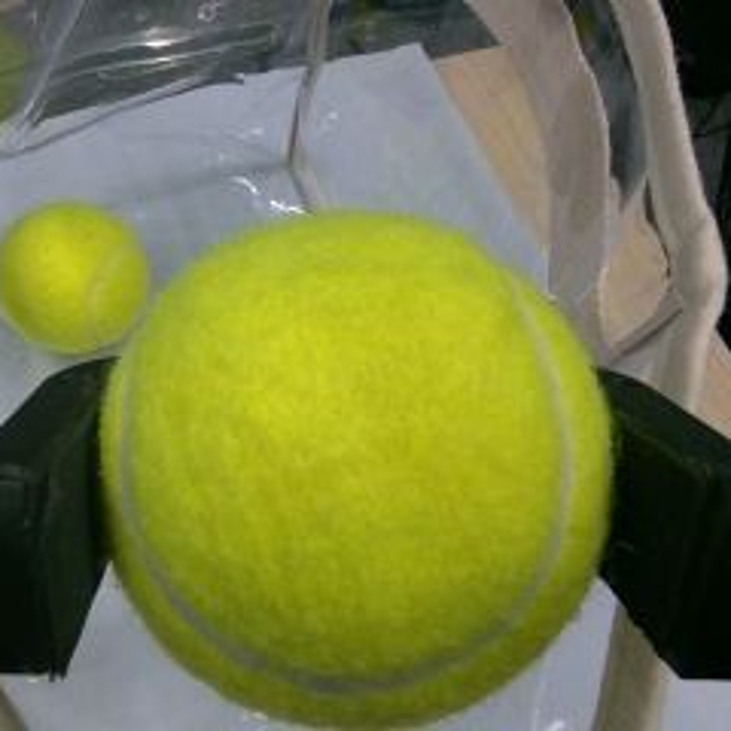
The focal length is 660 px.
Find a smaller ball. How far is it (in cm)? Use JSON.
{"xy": [68, 275], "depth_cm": 26.8}
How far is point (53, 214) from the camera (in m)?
0.275
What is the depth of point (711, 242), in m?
0.124
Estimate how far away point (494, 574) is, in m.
0.070
